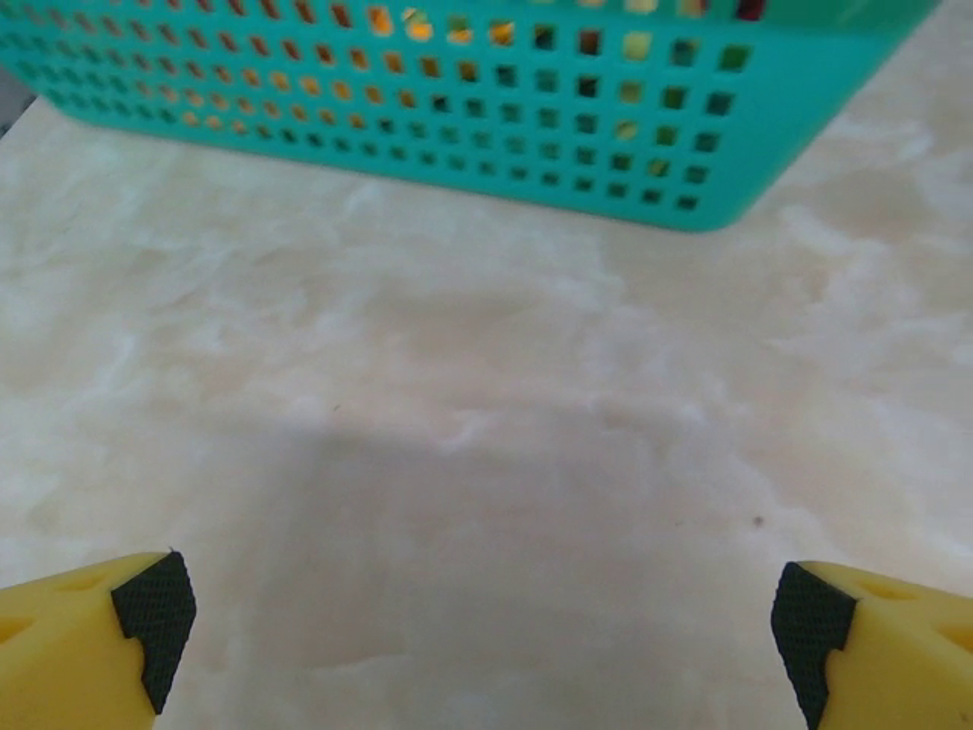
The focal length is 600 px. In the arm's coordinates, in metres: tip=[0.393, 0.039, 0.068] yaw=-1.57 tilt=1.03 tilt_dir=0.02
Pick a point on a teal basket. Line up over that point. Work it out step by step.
Teal basket: at (660, 113)
Where the gripper would land: (490, 642)
Offset right in the picture ~ 0.045 m
Offset up in the picture ~ 0.114 m
Picture right, in the arm's axes = (cos(yaw), sin(yaw)) = (cos(-1.57), sin(-1.57)) = (0.001, -1.000)
Picture up, in the arm's axes = (-sin(yaw), cos(yaw)) = (1.000, 0.001)
Move = offset right * picture right + offset up * picture up = 0.045 * (0.001, -1.000) + 0.114 * (1.000, 0.001) = (0.114, -0.045) m
Goal = tip + move = (0.393, 0.039) + (0.114, -0.045) = (0.507, -0.006) m
Distance to move = sqrt(0.114**2 + (-0.045)**2) = 0.123 m
Already lined up (within 0.02 m)? 0.123 >= 0.02, so no
